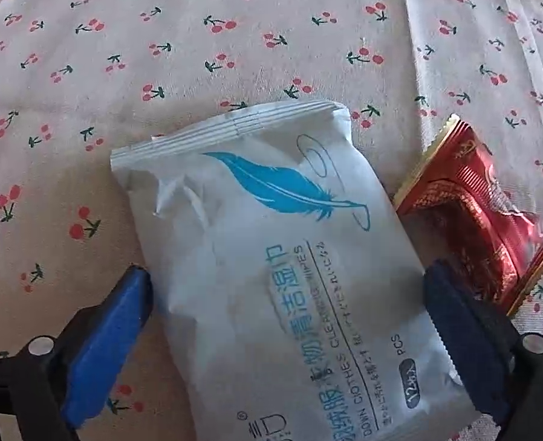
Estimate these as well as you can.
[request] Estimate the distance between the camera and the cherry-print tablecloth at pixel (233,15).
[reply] 177 mm
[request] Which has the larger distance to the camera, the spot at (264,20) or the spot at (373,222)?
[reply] The spot at (264,20)
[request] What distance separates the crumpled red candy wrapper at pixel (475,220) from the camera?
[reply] 113 mm
